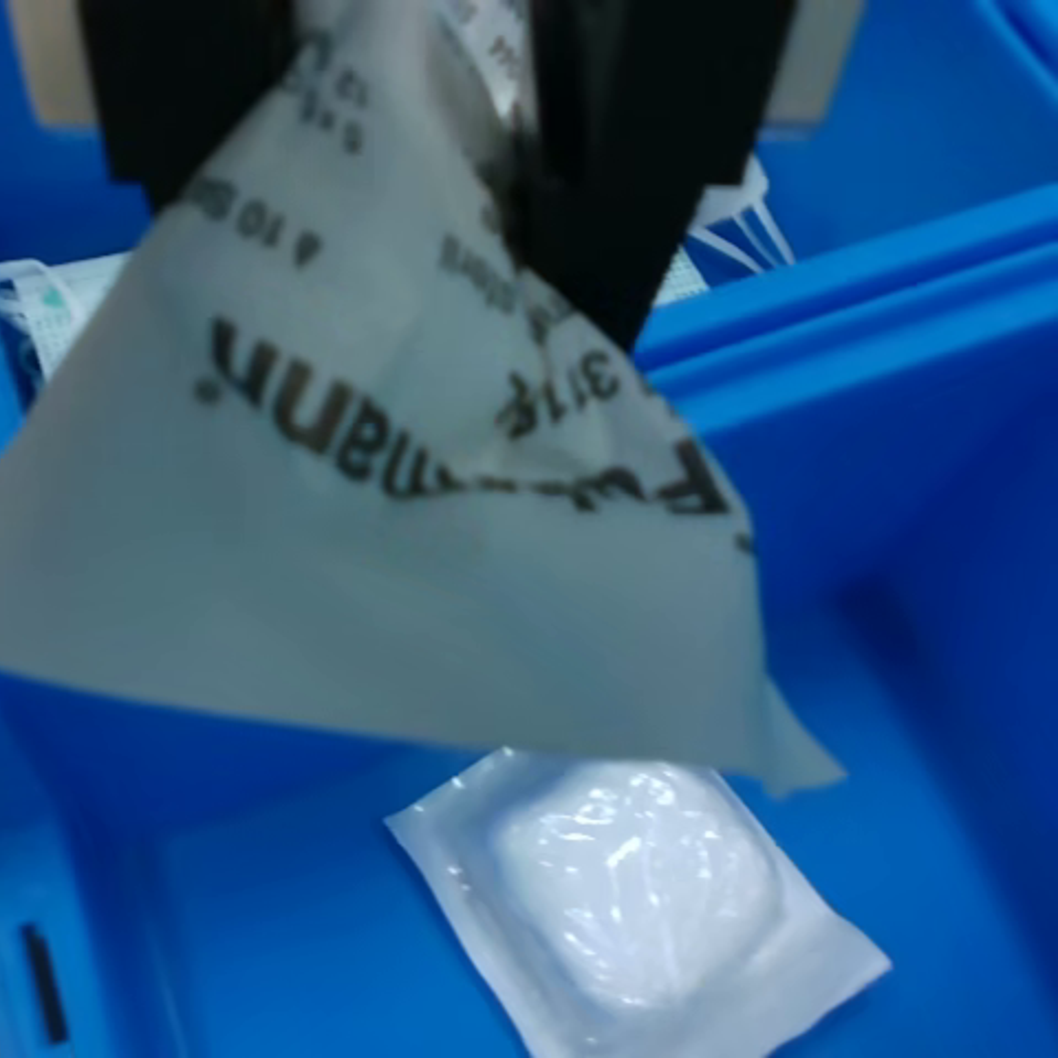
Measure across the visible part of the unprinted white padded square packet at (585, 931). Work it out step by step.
Actual span ≈ 6.6 cm
Opposite edges: (492, 991), (758, 822)
Span in the image = sqrt((758 - 492)^2 + (991 - 822)^2) = 315 px
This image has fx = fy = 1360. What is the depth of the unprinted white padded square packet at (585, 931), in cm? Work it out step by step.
Depth = focal length * actual span / span in the image = 1360 * 6.6 / 315 = 28.5 cm
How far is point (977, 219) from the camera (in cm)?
24.5
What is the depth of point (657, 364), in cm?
22.7
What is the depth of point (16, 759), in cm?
21.6
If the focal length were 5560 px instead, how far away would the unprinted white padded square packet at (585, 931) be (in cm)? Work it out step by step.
Depth = focal length * actual span / span in the image = 5560 * 6.6 / 315 = 116.5 cm
